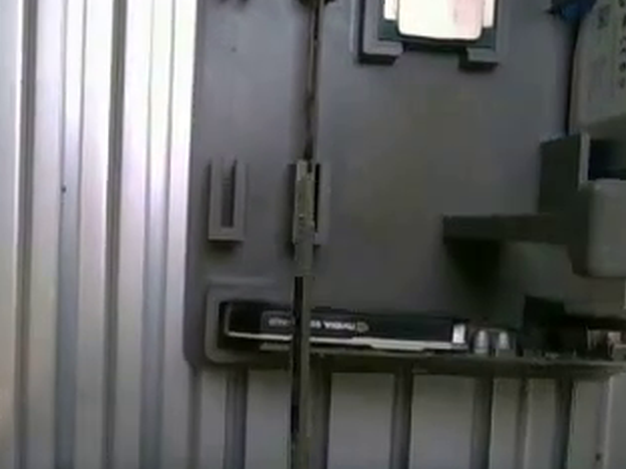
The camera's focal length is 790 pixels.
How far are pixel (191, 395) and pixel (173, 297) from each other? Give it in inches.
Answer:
1.8 inches.
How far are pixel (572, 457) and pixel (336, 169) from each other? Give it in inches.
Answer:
7.2 inches.
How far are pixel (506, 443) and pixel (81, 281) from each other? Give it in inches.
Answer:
8.6 inches.
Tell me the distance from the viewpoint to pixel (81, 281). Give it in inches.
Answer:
13.9 inches.
